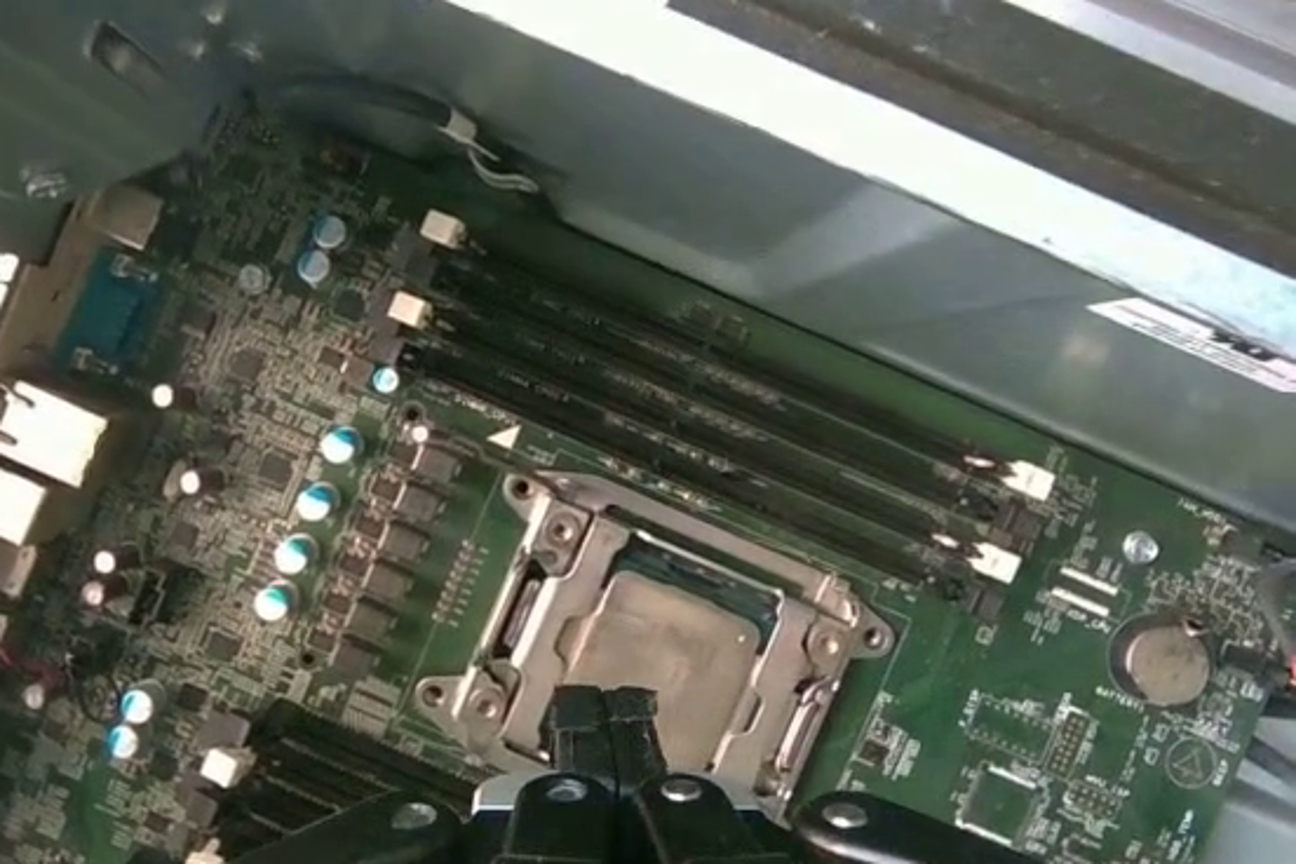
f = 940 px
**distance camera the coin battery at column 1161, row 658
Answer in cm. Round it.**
22 cm

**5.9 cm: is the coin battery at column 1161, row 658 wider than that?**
No

